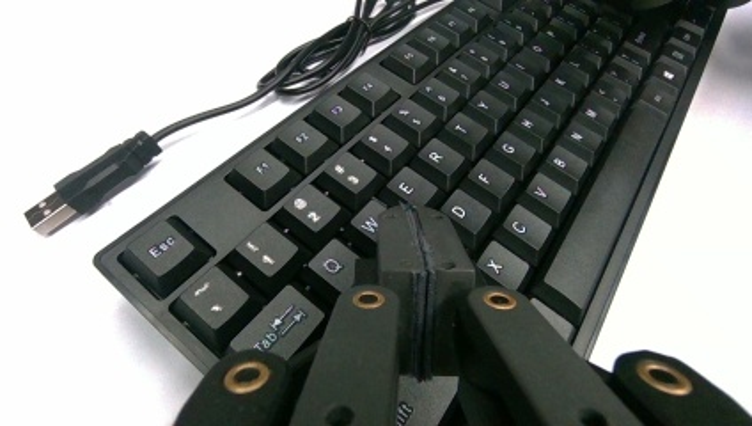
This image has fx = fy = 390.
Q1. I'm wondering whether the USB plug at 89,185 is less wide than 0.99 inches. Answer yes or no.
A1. Yes

